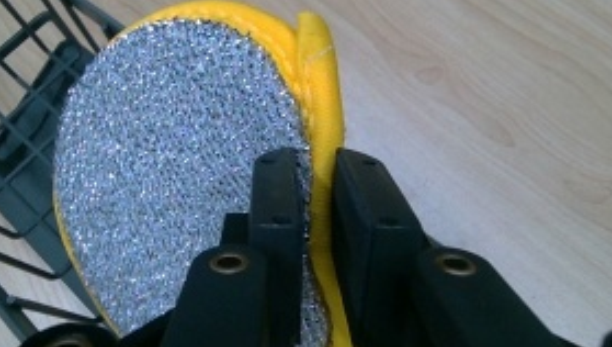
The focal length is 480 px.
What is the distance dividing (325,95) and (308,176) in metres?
0.019

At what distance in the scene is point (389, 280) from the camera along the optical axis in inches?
3.10

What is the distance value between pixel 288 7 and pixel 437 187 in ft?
0.474

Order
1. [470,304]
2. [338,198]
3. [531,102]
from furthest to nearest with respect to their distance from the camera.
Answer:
[531,102] > [338,198] > [470,304]

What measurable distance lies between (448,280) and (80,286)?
20.6cm

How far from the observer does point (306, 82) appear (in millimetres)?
108

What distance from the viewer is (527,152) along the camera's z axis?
24.8 centimetres

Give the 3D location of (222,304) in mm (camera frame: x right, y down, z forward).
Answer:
(-11, 17, 63)

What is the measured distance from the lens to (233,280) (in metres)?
0.068

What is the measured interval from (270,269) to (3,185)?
0.216m

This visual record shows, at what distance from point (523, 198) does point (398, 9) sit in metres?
0.132

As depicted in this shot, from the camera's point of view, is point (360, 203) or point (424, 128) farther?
point (424, 128)

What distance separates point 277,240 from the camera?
76mm

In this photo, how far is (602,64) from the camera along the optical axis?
26.7 cm

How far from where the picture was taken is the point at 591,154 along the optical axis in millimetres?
246

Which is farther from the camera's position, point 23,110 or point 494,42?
point 494,42

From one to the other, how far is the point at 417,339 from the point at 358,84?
0.688ft

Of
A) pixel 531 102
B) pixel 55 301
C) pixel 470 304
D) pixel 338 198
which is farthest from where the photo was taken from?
pixel 531 102

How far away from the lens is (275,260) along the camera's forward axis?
7.6 centimetres

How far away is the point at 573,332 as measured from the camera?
8.36 inches

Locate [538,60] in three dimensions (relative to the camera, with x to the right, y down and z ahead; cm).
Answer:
(12.8, -6.2, 27.0)

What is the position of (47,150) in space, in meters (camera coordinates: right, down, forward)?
(-0.132, -0.012, 0.235)

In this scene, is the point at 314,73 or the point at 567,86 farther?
the point at 567,86
